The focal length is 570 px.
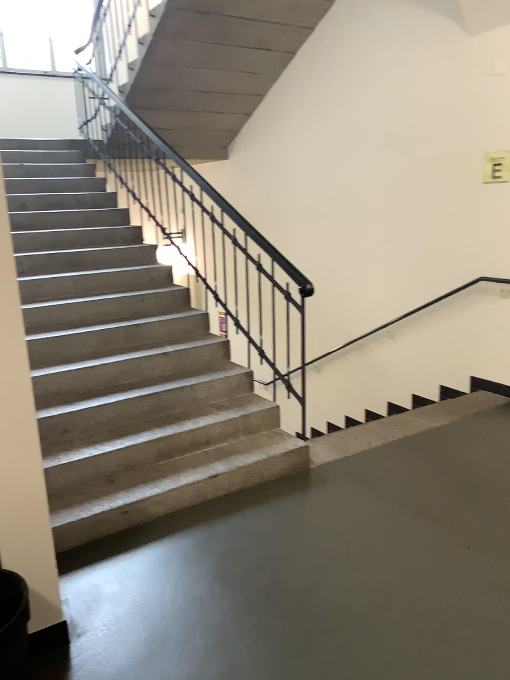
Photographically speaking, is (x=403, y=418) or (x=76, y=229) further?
(x=76, y=229)

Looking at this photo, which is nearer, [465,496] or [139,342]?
[465,496]

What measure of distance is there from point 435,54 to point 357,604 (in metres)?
3.98

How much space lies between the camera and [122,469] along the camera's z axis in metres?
2.99

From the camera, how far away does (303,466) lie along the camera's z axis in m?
3.32

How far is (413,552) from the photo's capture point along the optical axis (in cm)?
249

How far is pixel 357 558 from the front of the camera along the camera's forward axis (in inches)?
96.8

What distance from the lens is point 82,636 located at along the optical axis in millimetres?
2060

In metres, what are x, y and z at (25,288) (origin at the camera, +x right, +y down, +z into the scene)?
(-1.60, -0.36, 3.98)

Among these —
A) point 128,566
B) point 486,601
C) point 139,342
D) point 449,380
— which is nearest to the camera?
point 486,601

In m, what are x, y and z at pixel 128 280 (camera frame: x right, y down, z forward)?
(-0.98, -0.46, 4.39)

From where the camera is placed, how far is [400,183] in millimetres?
4787

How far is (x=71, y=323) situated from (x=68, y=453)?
1.09 m

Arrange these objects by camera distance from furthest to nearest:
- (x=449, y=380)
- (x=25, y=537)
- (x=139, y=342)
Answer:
1. (x=449, y=380)
2. (x=139, y=342)
3. (x=25, y=537)

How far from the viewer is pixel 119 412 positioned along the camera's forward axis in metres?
3.29

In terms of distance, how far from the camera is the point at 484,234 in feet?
13.9

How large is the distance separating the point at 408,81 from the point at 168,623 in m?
4.31

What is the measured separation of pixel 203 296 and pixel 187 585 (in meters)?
2.39

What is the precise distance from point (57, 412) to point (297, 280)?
1.52 metres

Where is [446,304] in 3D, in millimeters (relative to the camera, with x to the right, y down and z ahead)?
(1549, -284, 4641)

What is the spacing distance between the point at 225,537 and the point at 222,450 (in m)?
0.66

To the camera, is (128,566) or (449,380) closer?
(128,566)

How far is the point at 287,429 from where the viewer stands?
141 inches
